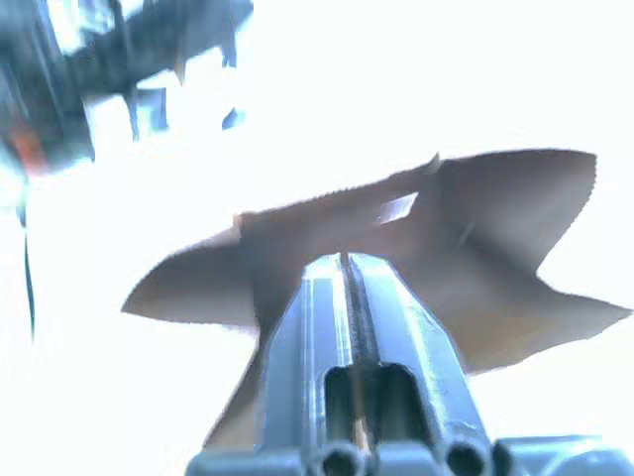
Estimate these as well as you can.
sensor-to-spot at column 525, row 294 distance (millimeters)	149
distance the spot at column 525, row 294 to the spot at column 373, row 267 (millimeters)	104
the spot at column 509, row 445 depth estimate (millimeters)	44
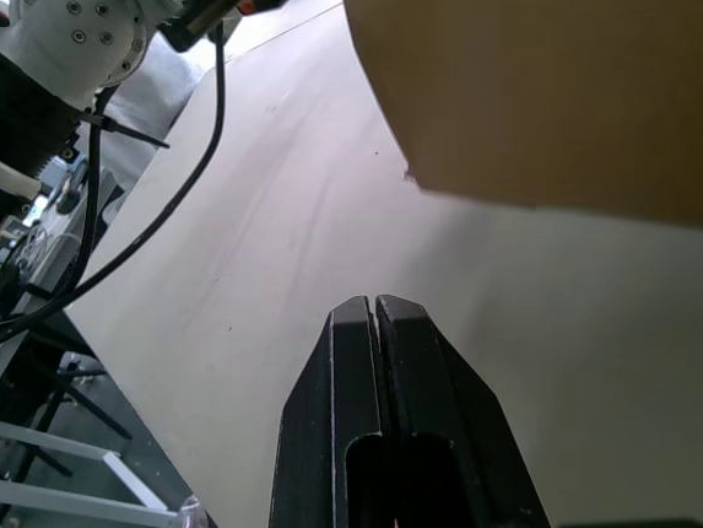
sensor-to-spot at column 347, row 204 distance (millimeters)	257
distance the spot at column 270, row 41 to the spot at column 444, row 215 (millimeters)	390
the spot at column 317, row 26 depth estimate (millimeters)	430
